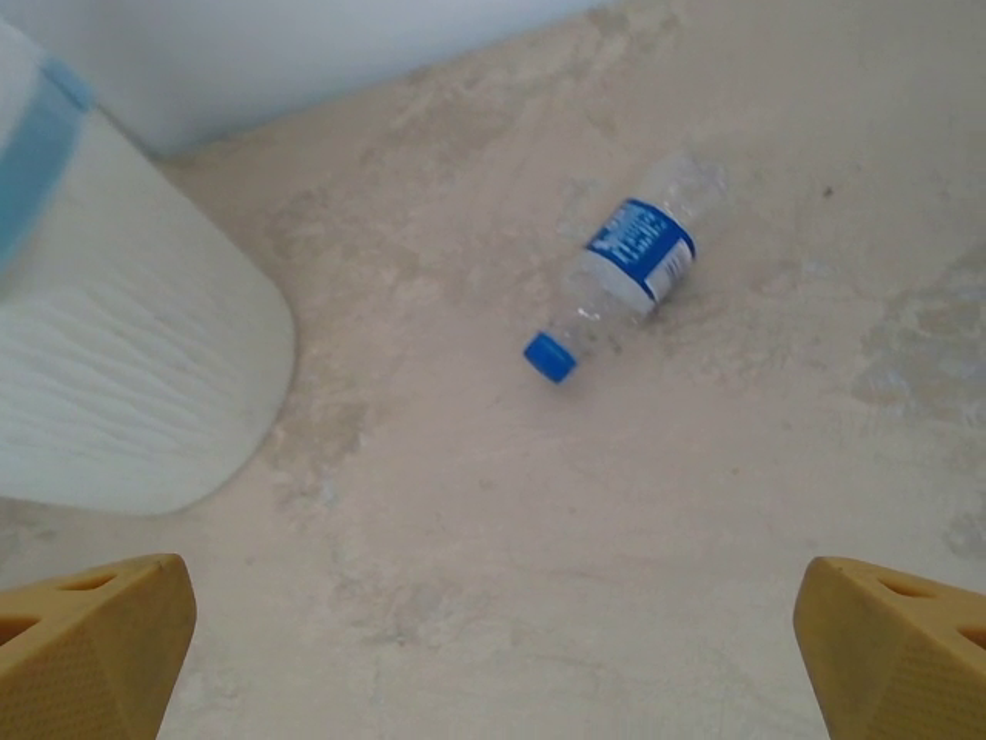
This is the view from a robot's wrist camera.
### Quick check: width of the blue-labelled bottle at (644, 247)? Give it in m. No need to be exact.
approximately 0.05 metres

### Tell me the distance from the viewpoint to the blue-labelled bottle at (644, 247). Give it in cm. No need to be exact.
approximately 34 centimetres

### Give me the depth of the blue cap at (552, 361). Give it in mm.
approximately 358 millimetres

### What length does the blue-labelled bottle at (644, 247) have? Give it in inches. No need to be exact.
approximately 6 inches

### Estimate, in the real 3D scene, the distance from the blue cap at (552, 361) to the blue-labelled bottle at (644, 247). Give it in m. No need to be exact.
approximately 0.08 metres

